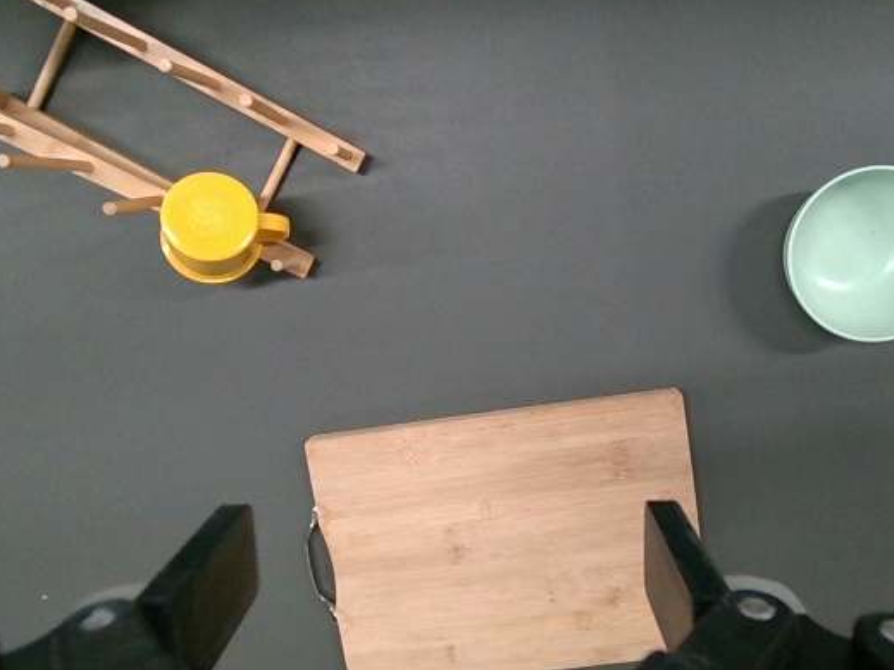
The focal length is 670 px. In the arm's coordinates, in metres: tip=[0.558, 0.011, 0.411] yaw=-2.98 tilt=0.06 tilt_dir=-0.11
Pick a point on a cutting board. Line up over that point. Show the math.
Cutting board: at (507, 534)
Where the gripper would land: (513, 330)
Error right in the image: about -0.007 m
Error up in the image: about -0.180 m
Image right, in the arm's axes = (cos(yaw), sin(yaw)) = (cos(-2.98), sin(-2.98)) = (-0.987, -0.161)
Image up, in the arm's axes = (-sin(yaw), cos(yaw)) = (0.161, -0.987)
Move = error right * image right + error up * image up = -0.007 * (-0.987, -0.161) + (-0.180) * (0.161, -0.987) = (-0.022, 0.179) m
Goal = tip + move = (0.558, 0.011) + (-0.022, 0.179) = (0.536, 0.190) m
Distance to move = sqrt((-0.022)^2 + 0.179^2) = 0.180 m
Lined up before the move (within 0.02 m)? 0.180 >= 0.02, so no
